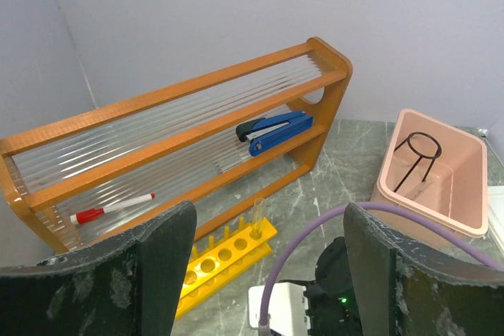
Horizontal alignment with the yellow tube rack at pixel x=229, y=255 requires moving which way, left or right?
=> left
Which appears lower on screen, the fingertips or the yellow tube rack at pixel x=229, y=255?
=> the yellow tube rack at pixel x=229, y=255
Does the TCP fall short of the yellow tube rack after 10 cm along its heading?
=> yes
